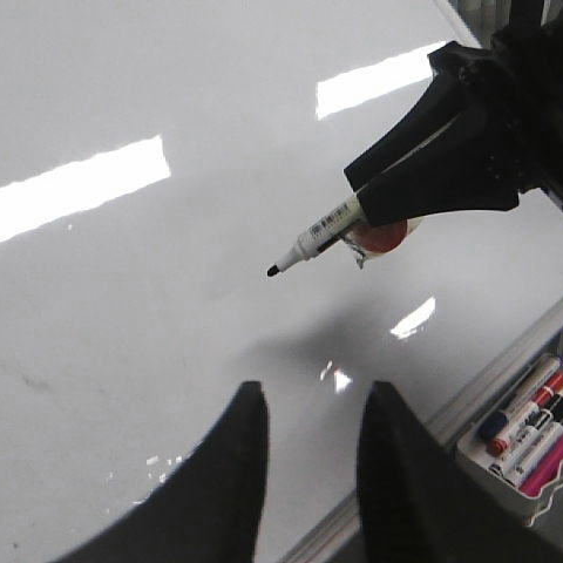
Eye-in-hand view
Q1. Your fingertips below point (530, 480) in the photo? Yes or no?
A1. No

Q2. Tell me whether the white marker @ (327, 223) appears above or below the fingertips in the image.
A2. Above

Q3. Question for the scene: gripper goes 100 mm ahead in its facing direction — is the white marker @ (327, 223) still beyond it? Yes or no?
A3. Yes

